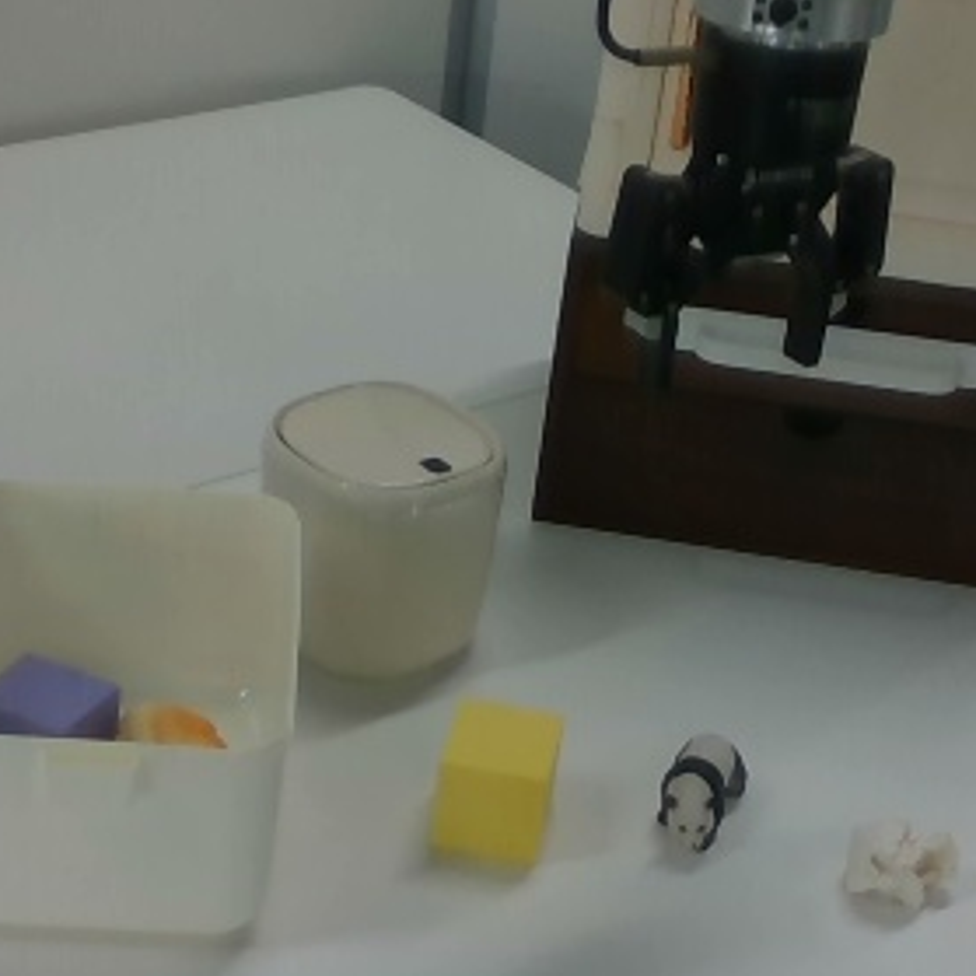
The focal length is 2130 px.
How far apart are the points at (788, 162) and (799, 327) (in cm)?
12.2
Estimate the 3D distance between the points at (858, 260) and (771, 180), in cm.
8.0
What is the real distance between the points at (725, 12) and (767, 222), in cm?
10.6
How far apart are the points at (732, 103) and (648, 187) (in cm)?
5.2
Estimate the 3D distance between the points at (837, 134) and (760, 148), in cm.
3.7
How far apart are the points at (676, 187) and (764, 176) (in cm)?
4.5
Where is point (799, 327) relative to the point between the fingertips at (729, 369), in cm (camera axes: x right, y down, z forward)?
3.7, -2.3, 1.5
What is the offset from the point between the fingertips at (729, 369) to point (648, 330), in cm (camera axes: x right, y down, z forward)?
-4.4, -1.3, -4.3
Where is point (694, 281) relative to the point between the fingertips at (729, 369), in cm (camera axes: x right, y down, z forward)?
-2.4, -3.5, -5.3
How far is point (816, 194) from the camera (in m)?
1.002
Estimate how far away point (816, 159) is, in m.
0.957
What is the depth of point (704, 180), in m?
0.971
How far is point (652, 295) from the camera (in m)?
0.982
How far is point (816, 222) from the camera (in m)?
1.002
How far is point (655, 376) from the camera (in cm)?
101.3
